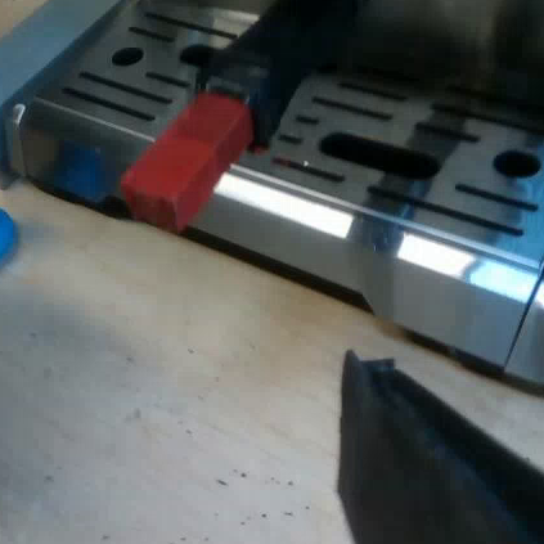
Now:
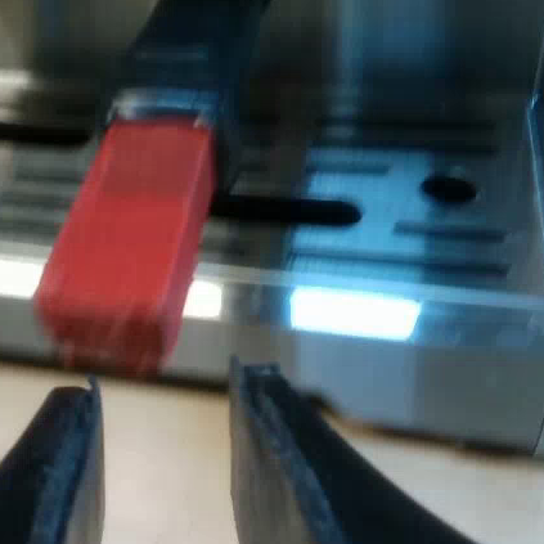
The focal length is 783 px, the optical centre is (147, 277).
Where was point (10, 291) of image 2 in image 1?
hidden
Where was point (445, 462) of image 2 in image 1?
[447, 368]
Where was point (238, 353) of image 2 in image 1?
[314, 253]
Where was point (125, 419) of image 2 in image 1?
[235, 283]
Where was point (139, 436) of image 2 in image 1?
[239, 296]
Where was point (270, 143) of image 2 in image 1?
[403, 100]
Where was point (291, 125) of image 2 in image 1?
[428, 87]
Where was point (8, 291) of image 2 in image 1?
hidden
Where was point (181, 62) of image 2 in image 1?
[248, 56]
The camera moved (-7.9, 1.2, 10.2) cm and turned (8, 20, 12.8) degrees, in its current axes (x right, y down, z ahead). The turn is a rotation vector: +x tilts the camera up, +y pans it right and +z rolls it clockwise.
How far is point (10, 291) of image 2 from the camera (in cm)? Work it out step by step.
Same point in image 1: hidden, so can't triangulate
Depth ≈ 27.0 cm
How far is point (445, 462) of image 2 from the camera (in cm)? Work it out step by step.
Same point in image 1: (447, 368)
Lens distortion: small
With the camera's turn undone = (447, 368) rotated by (-8, -20, -12.8) degrees = (189, 435)
Parallax in x = 189 − 445 = -256 px
Pixels from centre = 189 − 147 = 42 px
Depth = (focal length × move right − pixels from centre × move ahead) ÷ parallax = (783 × (-7.9) − 42 × 10.2) ÷ (-256) = (-6185.7 − 428.4) ÷ (-256) = -6614.1 ÷ (-256) = 25.8 cm
